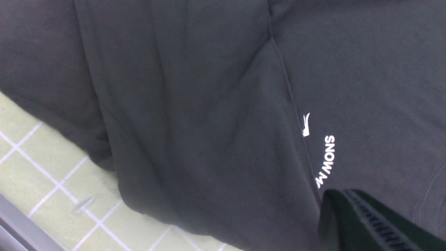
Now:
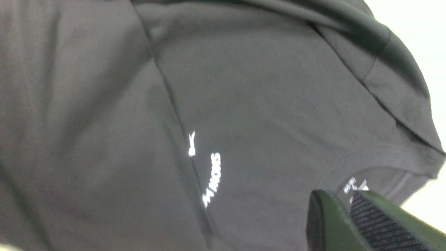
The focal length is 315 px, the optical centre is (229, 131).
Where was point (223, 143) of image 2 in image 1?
[339, 125]
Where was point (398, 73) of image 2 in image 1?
out of view
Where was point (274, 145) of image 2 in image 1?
[391, 129]
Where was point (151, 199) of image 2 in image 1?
[269, 177]
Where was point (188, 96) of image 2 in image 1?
[304, 76]
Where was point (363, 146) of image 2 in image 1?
out of view
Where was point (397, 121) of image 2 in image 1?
out of view
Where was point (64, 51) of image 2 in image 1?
[194, 31]
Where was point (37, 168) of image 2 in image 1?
[171, 142]
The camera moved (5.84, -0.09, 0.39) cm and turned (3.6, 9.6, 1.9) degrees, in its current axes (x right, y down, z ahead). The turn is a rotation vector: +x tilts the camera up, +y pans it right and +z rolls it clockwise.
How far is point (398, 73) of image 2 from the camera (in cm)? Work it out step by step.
Match in image 1: out of view, so can't triangulate
Depth ≈ 38.4 cm
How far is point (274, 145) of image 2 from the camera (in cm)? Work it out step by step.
Match in image 1: (391, 129)
Lens distortion: small
Without the rotation = (391, 129) rotated by (-3.6, -9.6, -1.9) degrees = (329, 144)
Disparity in x = 329 − 274 = 55 px
Pixels from centre = 329 − 229 = 100 px
Depth = (focal length × move right − pixels from centre × move ahead) / disparity = (315 × 5.84 − 100 × 0.39) / 55 = (1839.6 − 39) / 55 = 1800.6 / 55 = 32.7 cm
